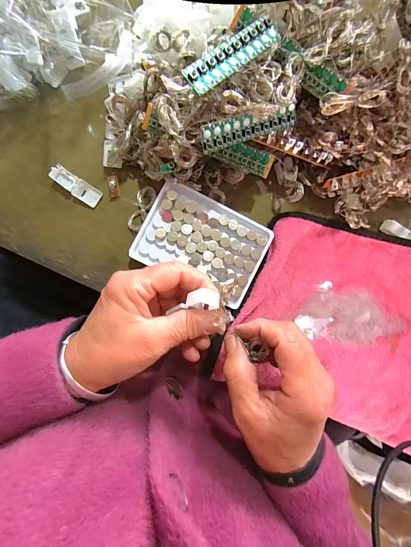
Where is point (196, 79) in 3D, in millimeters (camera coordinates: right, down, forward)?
(-7, -148, 211)

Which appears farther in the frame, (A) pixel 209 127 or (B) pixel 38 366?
(A) pixel 209 127

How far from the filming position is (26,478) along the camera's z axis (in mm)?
154

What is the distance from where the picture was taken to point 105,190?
12.10 inches

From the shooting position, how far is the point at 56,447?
17.8 cm

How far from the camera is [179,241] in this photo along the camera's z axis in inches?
11.54

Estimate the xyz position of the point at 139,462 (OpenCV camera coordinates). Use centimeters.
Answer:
(-4.6, 13.4, 19.6)

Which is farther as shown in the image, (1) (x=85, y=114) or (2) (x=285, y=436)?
(1) (x=85, y=114)

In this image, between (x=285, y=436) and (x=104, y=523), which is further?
(x=285, y=436)

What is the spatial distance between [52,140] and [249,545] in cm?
40.3

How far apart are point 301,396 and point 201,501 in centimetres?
10.6

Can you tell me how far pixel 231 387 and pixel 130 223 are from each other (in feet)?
0.648

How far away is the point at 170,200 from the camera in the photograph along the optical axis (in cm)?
29.1

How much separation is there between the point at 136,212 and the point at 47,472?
0.765 feet

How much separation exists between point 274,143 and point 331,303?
0.601ft

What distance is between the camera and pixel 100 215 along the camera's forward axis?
307 millimetres

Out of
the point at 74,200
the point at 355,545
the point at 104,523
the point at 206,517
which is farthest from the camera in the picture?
the point at 74,200

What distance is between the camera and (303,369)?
0.201 meters

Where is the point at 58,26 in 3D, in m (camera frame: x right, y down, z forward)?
(-0.141, -0.236, 0.265)

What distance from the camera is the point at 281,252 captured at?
0.962 ft

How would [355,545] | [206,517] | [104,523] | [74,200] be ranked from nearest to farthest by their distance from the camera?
[104,523] < [206,517] < [355,545] < [74,200]

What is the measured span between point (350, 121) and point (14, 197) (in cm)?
34.8

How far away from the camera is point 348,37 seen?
0.740 ft
